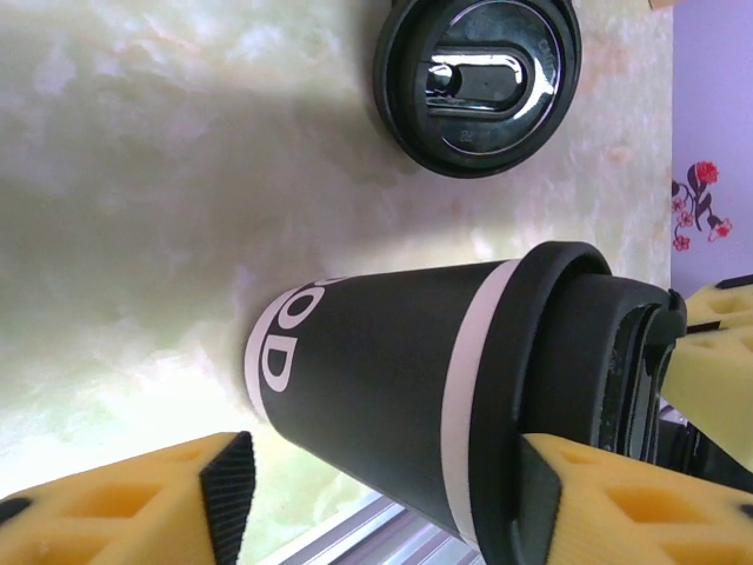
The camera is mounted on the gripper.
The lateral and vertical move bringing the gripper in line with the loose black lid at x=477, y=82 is 3.7 cm to the right and 5.2 cm up.
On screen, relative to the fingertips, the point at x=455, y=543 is lower.
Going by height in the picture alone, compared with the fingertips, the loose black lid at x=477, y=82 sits higher.
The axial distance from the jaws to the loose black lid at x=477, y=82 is 13.4 cm.
